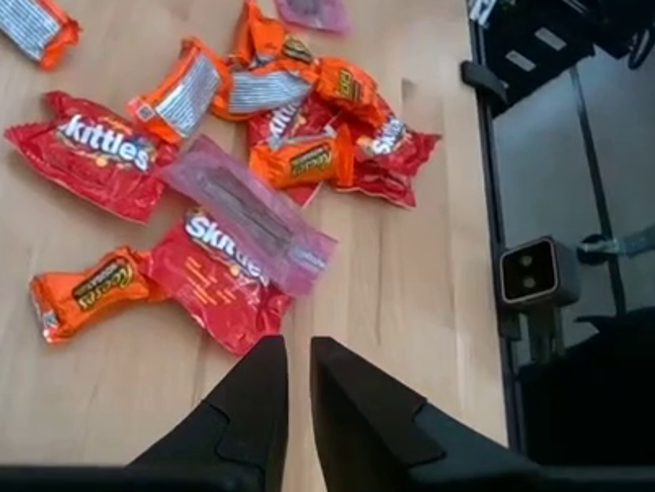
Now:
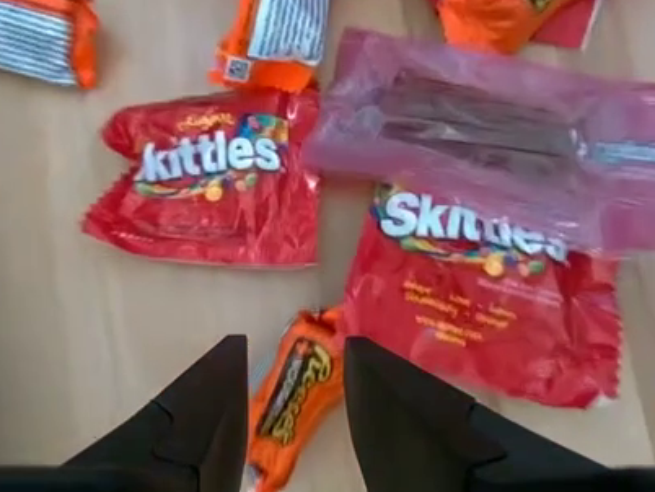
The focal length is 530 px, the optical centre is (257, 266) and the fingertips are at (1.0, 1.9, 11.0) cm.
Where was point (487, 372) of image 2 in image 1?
[212, 321]
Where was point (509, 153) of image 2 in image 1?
[258, 227]
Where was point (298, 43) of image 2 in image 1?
[181, 121]
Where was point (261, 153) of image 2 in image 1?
[139, 158]
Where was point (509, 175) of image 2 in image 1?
[255, 237]
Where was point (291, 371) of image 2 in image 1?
[108, 269]
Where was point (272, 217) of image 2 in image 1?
[130, 191]
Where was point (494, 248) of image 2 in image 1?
[237, 263]
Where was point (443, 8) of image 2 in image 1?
[253, 151]
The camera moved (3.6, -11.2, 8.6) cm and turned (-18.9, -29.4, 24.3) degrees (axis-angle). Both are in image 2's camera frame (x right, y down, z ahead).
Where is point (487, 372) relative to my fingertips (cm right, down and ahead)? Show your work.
Match in image 1: (212, 321)
Lens distortion: small
Corrected for the turn = (212, 321) rotated by (18.9, 29.4, -24.3) degrees = (485, 94)
Disparity in y = 94 - 372 = -278 px
Pixels from centre = 94 - 266 = -172 px
Depth = (focal length · move down - pixels from centre · move ahead) / disparity = (530 · (-11.2) - (-172) · 8.6) / (-278) = (-5936 - (-1479.2)) / (-278) = -4456.8 / (-278) = 16.0 cm
Right of the camera = (x - centre x) · depth / focal length = (487 - 257) · 16.0 / 530 = 6.9 cm
Down from the camera = (y - centre y) · depth / focal length = (372 - 266) · 16.0 / 530 = 3.2 cm
Offset = (right, down, depth) - fingertips = (6.9, 3.2, 16.0) - (1.0, 1.9, 11.0) = (5.9, 1.3, 5.0) cm
Would closing now pinch that exact spot? no
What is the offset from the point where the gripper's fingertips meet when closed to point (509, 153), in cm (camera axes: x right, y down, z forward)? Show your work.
Match in image 1: (258, 227)
Lens distortion: small
Corrected for the turn = (258, 227) rotated by (18.9, 29.4, -24.3) degrees = (498, -42)
Disparity in y = -42 - 153 = -195 px
Pixels from centre = -42 - 266 = -308 px
Depth = (focal length · move down - pixels from centre · move ahead) / disparity = (530 · (-11.2) - (-308) · 8.6) / (-195) = (-5936 - (-2648.8)) / (-195) = -3287.2 / (-195) = 16.9 cm
Right of the camera = (x - centre x) · depth / focal length = (509 - 257) · 16.9 / 530 = 8.0 cm
Down from the camera = (y - centre y) · depth / focal length = (153 - 266) · 16.9 / 530 = -3.6 cm
Offset = (right, down, depth) - fingertips = (8.0, -3.6, 16.9) - (1.0, 1.9, 11.0) = (7.0, -5.5, 5.9) cm
Would closing now pinch that exact spot? no
